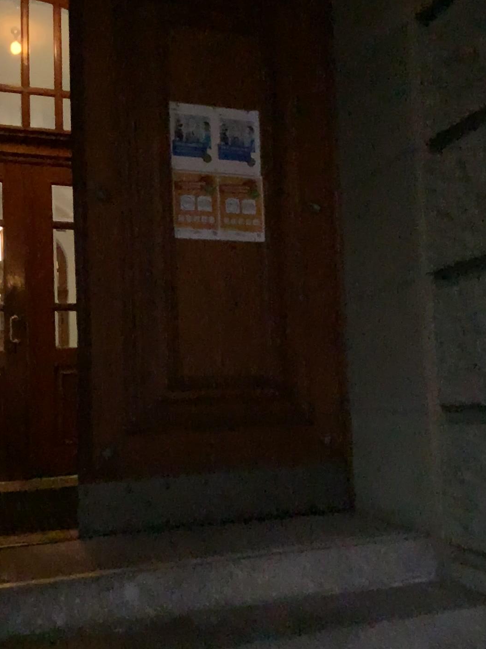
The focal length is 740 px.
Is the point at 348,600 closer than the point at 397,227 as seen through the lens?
Yes

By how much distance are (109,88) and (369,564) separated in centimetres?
221

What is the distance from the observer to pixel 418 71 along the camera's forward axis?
2.88 m

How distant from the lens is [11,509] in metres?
4.03

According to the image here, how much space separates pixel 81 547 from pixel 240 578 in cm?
62

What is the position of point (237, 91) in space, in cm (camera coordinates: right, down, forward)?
(-2, -106, 339)

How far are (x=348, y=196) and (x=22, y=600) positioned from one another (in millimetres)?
2087

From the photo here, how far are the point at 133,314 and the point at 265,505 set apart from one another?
0.99 meters

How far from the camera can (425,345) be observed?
2.80 metres

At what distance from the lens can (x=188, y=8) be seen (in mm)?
3356

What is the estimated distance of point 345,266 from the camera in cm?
338

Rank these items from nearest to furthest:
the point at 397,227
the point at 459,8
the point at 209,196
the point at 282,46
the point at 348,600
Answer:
the point at 348,600 → the point at 459,8 → the point at 397,227 → the point at 209,196 → the point at 282,46

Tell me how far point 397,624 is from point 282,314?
147cm

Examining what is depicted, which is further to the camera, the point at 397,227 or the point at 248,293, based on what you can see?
the point at 248,293

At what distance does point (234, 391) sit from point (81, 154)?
1204mm

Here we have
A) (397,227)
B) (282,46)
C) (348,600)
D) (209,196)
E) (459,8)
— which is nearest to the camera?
(348,600)

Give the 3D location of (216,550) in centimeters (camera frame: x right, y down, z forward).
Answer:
(-9, 79, 255)

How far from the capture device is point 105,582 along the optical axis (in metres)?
2.32

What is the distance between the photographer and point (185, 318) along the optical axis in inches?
125

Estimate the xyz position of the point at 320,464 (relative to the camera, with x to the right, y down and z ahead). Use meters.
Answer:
(0.35, 0.63, 3.33)

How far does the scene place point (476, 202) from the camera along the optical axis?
2.54m

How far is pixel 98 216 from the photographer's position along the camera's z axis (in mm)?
3137

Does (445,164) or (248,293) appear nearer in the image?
(445,164)
